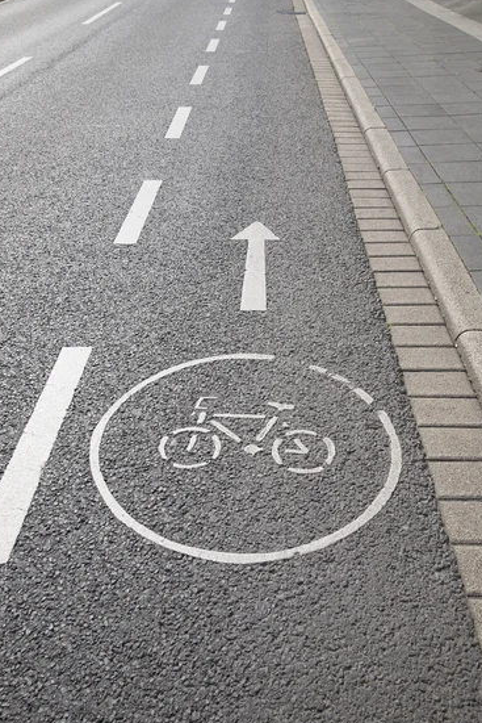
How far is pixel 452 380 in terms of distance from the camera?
12.3 ft

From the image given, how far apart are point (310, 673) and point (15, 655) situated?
3.22 feet

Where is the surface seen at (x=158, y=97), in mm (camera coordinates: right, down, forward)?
(-1187, -3780, 10247)

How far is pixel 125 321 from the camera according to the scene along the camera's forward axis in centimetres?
451

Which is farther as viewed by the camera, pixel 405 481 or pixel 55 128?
pixel 55 128

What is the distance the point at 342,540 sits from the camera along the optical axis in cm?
280

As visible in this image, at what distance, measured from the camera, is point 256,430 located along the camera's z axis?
3.44 meters

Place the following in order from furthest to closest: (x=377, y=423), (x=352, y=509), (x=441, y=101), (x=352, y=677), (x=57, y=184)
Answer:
1. (x=441, y=101)
2. (x=57, y=184)
3. (x=377, y=423)
4. (x=352, y=509)
5. (x=352, y=677)

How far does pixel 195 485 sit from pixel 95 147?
6012 mm

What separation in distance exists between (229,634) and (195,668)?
17 centimetres

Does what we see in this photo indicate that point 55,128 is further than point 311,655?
Yes

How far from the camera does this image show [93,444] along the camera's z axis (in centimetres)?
337

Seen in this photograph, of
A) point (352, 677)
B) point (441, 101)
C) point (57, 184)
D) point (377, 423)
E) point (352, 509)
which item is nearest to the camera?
point (352, 677)

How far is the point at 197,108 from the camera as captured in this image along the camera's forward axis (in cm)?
968

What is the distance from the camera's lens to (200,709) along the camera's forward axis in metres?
2.19

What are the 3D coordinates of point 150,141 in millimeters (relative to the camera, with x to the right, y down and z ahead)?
(-1055, -2561, 8307)

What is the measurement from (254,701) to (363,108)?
782 cm

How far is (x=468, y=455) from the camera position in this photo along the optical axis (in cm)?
321

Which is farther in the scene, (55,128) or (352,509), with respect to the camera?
(55,128)

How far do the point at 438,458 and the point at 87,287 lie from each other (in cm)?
282

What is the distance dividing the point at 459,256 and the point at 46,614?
361 centimetres

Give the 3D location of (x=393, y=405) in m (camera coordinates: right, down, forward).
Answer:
(0.77, 0.22, 3.59)

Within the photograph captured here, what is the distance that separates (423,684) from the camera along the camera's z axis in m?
2.25
